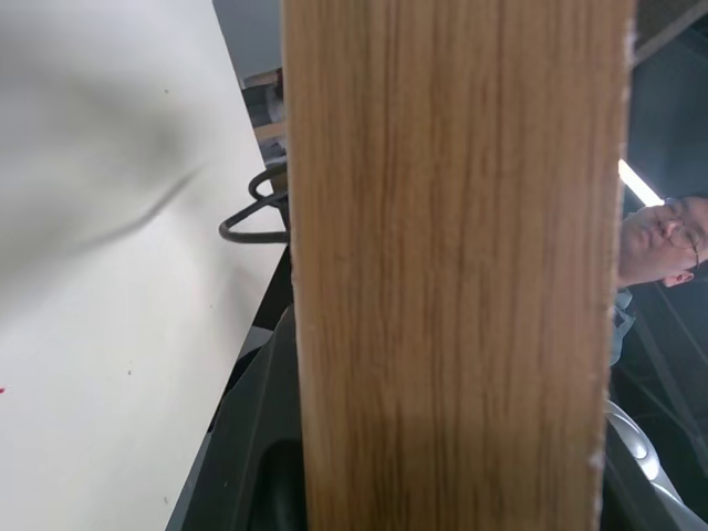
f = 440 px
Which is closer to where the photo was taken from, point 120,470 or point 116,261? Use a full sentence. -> Of point 120,470 and point 116,261, the shallower in depth is point 120,470.
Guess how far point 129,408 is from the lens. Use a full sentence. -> From where the picture was taken, point 129,408 is about 28 cm away.
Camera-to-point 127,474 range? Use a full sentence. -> Seen from the camera, point 127,474 lies at a depth of 27 cm.
